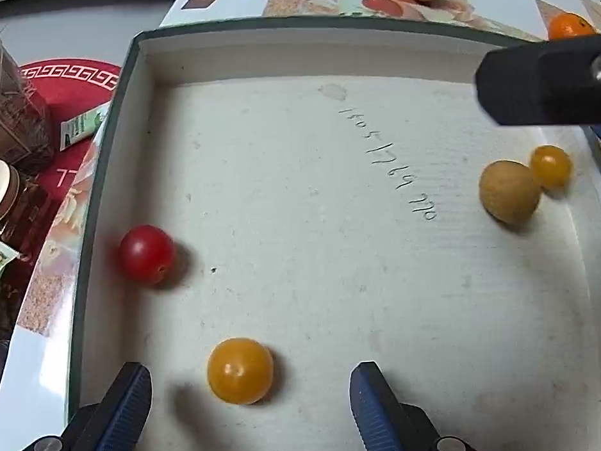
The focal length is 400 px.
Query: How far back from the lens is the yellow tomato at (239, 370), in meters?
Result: About 0.12 meters
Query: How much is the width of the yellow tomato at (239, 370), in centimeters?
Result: About 2 centimeters
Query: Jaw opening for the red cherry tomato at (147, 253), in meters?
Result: About 0.02 meters
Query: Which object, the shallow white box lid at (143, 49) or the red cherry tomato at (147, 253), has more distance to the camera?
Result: The shallow white box lid
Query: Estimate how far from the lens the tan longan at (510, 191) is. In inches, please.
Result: About 5 inches
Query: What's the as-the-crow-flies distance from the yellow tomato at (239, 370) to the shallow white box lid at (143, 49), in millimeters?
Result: About 149 millimeters
